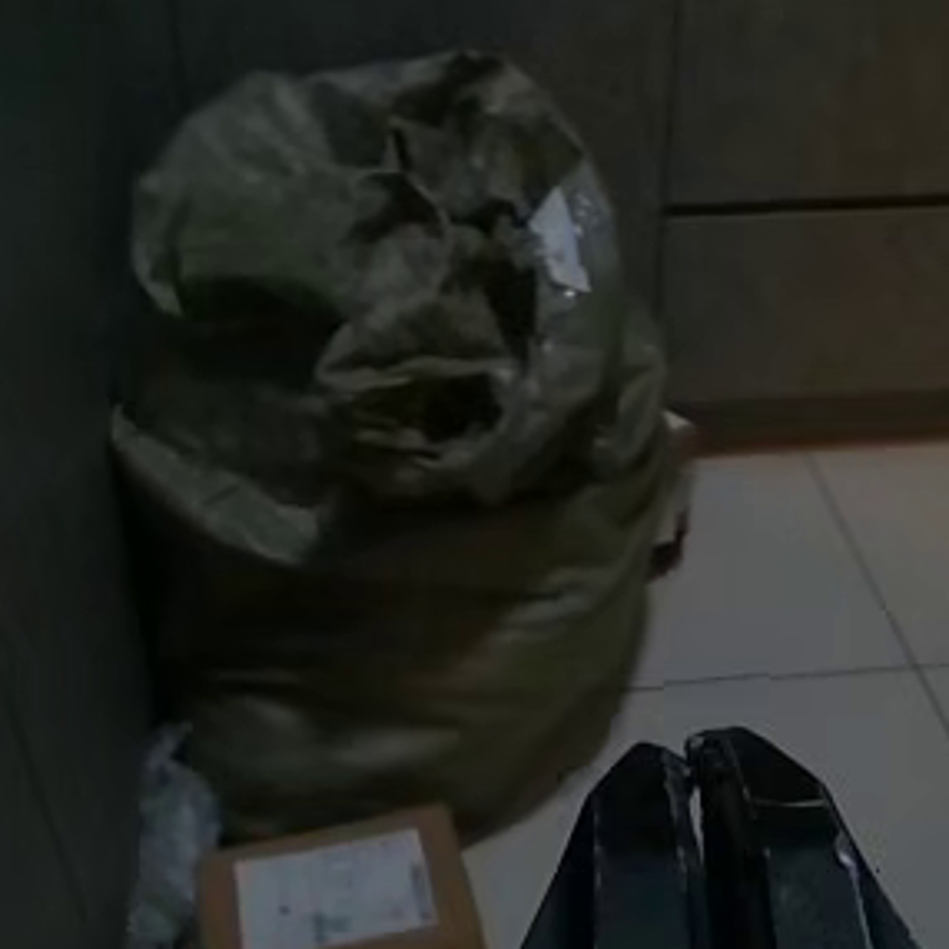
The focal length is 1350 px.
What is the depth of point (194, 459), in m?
1.027
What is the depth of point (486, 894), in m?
1.134
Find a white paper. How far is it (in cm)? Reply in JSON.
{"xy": [353, 890], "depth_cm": 100.1}
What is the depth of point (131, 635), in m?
1.078
